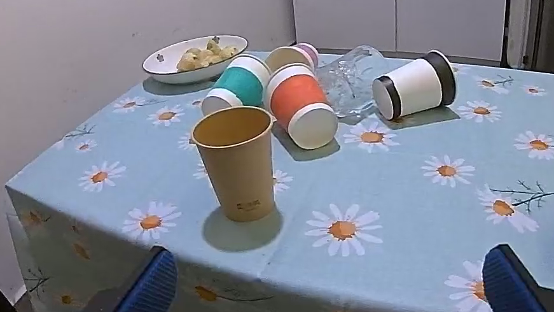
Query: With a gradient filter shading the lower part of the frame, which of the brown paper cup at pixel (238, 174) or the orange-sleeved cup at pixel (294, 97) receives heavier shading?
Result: The brown paper cup
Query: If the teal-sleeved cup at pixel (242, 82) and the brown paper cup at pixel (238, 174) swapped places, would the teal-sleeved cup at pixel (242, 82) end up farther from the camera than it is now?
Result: No
